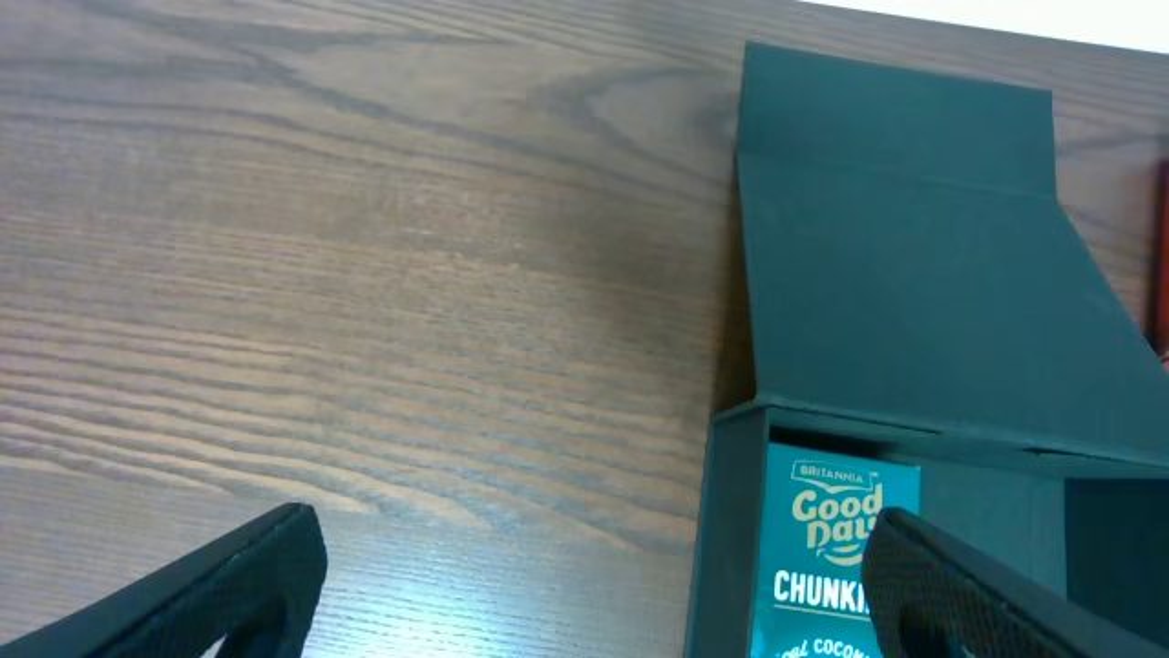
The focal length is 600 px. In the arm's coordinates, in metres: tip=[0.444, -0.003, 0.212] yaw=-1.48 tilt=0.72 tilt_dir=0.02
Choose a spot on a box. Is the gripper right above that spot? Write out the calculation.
Box: pixel (952, 355)
Spot straight below the gripper: (559, 503)
Error right in the picture ≈ 0.178 m
Error up in the picture ≈ 0.068 m
Picture right, in the arm's axes = (cos(yaw), sin(yaw)) = (cos(-1.48), sin(-1.48)) = (0.091, -0.996)
Picture up, in the arm's axes = (-sin(yaw), cos(yaw)) = (0.996, 0.091)
Move = error right × picture right + error up × picture up = 0.178 × (0.091, -0.996) + 0.068 × (0.996, 0.091) = (0.084, -0.171) m
Target = tip + move = (0.444, -0.003) + (0.084, -0.171) = (0.528, -0.174) m
Length of the move = √(0.084² + (-0.171)²) = 0.191 m
Lined up (within 0.02 m)? 0.191 ≥ 0.02, so no
